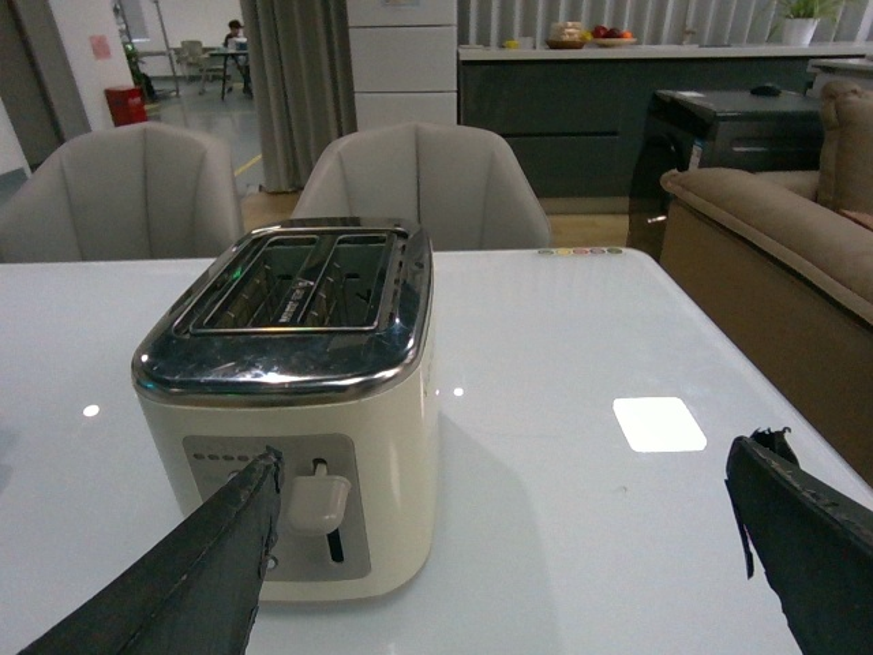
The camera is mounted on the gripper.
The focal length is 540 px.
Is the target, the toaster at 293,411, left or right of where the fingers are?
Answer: Left, as far as I can tell.
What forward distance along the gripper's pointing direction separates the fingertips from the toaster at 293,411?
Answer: Around 127 millimetres forward.
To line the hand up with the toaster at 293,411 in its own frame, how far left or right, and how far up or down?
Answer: Shift 77 millimetres left and 90 millimetres down.
